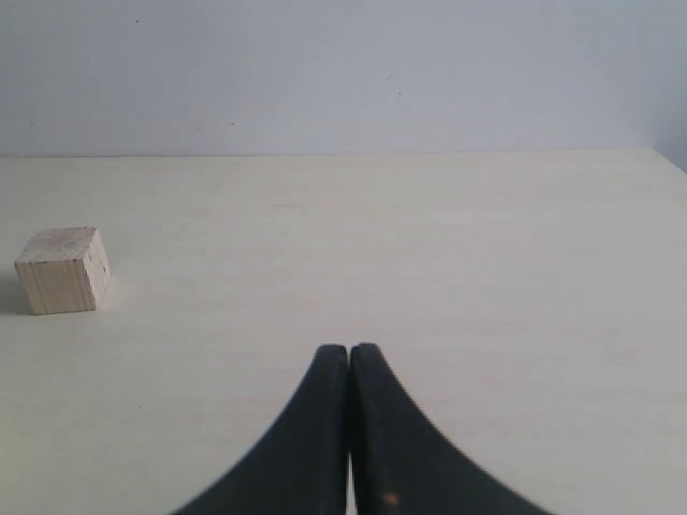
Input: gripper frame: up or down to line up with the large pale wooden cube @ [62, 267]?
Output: Down.
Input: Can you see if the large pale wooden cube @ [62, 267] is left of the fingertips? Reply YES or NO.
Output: YES.
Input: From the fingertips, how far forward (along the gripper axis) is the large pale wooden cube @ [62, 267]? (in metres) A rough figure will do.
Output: 0.27m forward.
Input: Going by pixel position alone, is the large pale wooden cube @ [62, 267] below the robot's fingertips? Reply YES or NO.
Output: NO.
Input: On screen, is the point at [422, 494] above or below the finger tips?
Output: Below.
